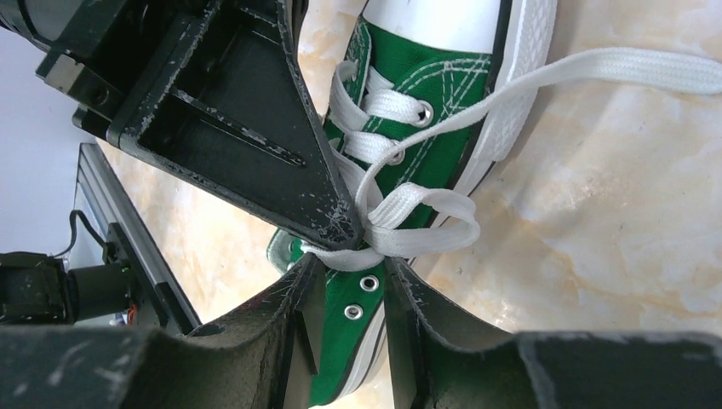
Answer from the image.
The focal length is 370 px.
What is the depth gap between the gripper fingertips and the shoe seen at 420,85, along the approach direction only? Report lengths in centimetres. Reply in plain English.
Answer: Measured along the approach axis, the fingertips are short of the shoe seen at 420,85 by 3.8 centimetres.
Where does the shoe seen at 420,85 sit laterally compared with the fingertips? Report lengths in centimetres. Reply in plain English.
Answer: Laterally, the shoe seen at 420,85 lies away from the gripper tips by 2.5 centimetres right.
